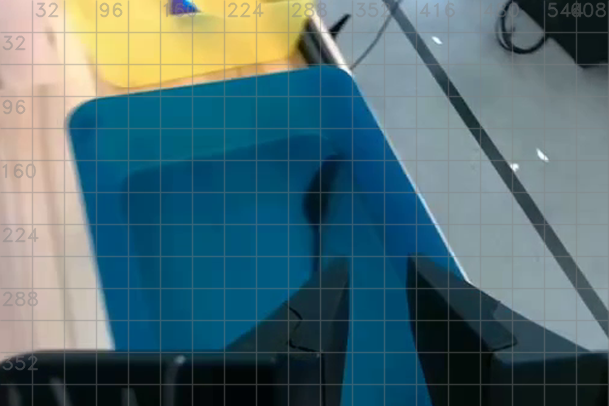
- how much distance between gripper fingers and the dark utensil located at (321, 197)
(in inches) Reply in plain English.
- About 8.0 in straight-line.
